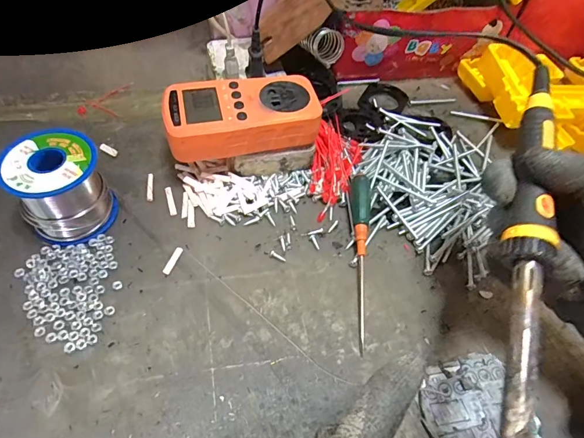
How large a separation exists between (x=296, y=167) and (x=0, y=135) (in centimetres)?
28.6

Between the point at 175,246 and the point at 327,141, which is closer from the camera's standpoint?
the point at 175,246

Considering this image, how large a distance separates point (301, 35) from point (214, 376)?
31.8 centimetres

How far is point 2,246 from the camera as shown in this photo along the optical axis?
0.949ft

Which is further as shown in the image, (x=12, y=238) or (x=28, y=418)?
(x=12, y=238)

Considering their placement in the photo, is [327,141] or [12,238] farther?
[327,141]

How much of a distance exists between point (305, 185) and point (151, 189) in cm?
13.7

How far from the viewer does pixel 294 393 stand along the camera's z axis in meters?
0.25

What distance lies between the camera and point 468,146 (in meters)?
0.41

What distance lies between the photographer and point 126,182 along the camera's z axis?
0.34m

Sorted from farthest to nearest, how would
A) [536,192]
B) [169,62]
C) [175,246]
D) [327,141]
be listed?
[169,62] → [327,141] → [175,246] → [536,192]

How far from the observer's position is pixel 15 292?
265mm

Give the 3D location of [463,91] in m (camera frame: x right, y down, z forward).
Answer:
(0.203, -0.151, 0.468)

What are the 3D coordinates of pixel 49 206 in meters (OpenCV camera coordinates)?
(-0.181, -0.009, 0.277)

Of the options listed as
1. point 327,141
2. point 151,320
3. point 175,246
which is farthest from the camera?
point 327,141

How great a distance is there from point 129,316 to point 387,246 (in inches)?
8.26

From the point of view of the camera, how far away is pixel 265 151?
0.33m

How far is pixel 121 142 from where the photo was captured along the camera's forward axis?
1.194 feet

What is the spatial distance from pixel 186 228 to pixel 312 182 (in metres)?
0.12

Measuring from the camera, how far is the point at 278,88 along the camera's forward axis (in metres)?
0.33

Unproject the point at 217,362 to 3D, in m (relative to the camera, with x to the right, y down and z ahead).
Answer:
(-0.050, 0.097, 0.256)

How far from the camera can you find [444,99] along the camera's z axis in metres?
0.45

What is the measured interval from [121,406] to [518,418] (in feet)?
0.71
